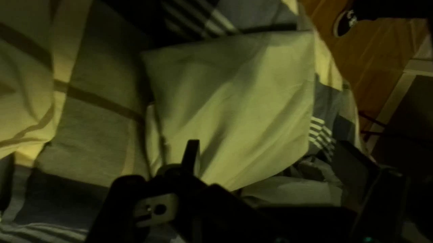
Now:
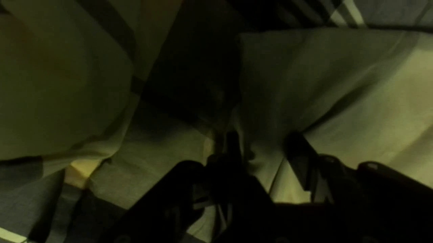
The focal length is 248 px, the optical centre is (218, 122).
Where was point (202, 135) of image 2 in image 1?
[125, 118]
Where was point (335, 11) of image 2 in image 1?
[209, 21]
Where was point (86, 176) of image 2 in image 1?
[33, 158]
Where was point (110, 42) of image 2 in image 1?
[33, 61]
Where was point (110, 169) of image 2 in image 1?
[52, 150]
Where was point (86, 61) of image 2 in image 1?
[18, 77]
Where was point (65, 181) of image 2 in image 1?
[16, 162]
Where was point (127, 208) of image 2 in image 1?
[71, 178]
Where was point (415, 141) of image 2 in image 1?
[283, 106]
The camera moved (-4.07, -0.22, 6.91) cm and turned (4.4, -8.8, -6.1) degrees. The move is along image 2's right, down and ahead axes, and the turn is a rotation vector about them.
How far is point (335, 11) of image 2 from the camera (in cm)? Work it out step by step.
Match in image 1: (209, 21)
Lens distortion: small
With the camera's turn undone = (209, 21) rotated by (-4.4, 8.8, 6.1) degrees = (257, 43)
Shift in x = 257 - 335 = -78 px
Pixels from centre = 257 - 218 = 39 px
Depth = (focal length * move right - pixels from centre * move ahead) / shift = (248 * (-4.07) - 39 * 6.91) / (-78) = (-1009.36 - 269.49) / (-78) = -1278.85 / (-78) = 16.4 cm
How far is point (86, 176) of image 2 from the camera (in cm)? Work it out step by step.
Match in image 1: (33, 158)
Lens distortion: small
With the camera's turn undone = (33, 158) rotated by (-4.4, 8.8, 6.1) degrees = (82, 157)
Shift in y = 157 - 176 = -19 px
Pixels from centre = 157 - 122 = 35 px
Depth = (focal length * move down - pixels from centre * move ahead) / shift = (248 * (-0.22) - 35 * 6.91) / (-19) = (-54.56 - 241.85) / (-19) = -296.41 / (-19) = 15.6 cm
